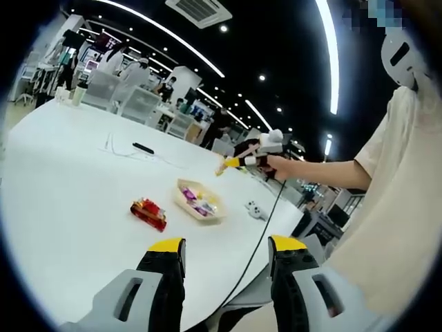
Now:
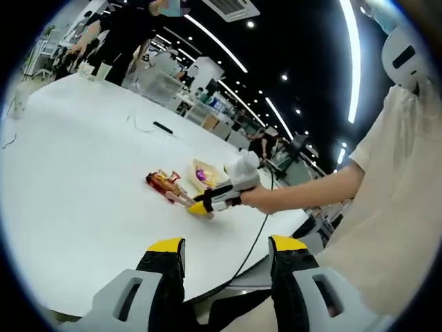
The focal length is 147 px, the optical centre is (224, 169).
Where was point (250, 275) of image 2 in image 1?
[248, 292]
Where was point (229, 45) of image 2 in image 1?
[204, 52]
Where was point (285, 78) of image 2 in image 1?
[263, 78]
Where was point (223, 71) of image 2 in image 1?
[200, 79]
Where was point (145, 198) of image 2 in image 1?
[132, 231]
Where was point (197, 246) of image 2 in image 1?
[192, 273]
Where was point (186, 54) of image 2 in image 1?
[162, 65]
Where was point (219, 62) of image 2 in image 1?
[196, 70]
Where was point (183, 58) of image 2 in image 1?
[160, 69]
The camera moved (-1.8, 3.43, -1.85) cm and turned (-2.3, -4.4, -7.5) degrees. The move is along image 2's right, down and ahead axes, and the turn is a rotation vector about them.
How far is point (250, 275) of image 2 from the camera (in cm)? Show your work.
In image 1: (248, 292)
Lens distortion: too large to triangulate
Estimated depth ≈ 27.2 cm
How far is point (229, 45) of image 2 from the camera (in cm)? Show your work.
In image 1: (204, 52)
Lens distortion: too large to triangulate
Estimated depth ≈ 313.1 cm
